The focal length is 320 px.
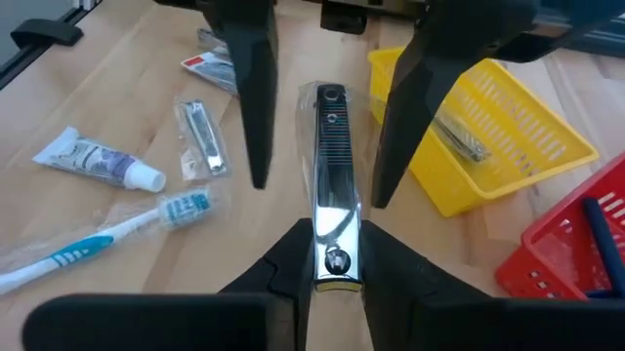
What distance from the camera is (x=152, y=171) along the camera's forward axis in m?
0.223

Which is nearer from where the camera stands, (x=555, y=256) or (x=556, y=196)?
(x=555, y=256)

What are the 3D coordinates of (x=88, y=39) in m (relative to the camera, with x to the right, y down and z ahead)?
(-0.234, -0.146, 0.331)

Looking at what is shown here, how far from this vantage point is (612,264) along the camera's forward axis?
0.708ft

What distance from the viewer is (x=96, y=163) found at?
0.222 m

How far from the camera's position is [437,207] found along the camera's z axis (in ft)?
0.818

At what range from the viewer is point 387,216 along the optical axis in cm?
24.2

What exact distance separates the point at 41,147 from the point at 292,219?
0.679 feet

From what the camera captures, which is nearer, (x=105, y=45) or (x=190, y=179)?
(x=190, y=179)

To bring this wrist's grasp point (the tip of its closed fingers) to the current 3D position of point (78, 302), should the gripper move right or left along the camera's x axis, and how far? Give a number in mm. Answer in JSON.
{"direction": "left", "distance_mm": 35}

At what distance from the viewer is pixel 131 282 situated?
0.646 ft

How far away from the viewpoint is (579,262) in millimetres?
231

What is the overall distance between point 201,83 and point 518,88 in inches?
11.17

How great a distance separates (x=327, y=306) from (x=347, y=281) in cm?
12.0

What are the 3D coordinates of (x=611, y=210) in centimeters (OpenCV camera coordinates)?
(24.0, 2.6, 25.0)

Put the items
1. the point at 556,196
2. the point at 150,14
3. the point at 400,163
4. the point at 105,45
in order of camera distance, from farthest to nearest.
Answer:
the point at 150,14 → the point at 105,45 → the point at 556,196 → the point at 400,163

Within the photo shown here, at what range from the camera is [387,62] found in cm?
27.1

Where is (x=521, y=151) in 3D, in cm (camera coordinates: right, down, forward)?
(18.0, -2.2, 26.7)

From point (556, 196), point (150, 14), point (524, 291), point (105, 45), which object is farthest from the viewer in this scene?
point (150, 14)

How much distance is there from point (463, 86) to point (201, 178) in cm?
25.8

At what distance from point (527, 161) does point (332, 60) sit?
0.702ft

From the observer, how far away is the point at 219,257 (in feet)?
0.694

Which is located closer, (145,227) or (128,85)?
(145,227)

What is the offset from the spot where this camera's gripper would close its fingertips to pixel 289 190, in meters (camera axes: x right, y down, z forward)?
(-0.027, -0.008, 0.138)

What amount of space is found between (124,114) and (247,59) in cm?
22.1

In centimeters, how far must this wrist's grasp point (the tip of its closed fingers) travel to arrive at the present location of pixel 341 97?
5.3

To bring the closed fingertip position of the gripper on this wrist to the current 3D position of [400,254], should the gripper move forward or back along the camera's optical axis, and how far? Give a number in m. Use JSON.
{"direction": "back", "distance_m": 0.032}
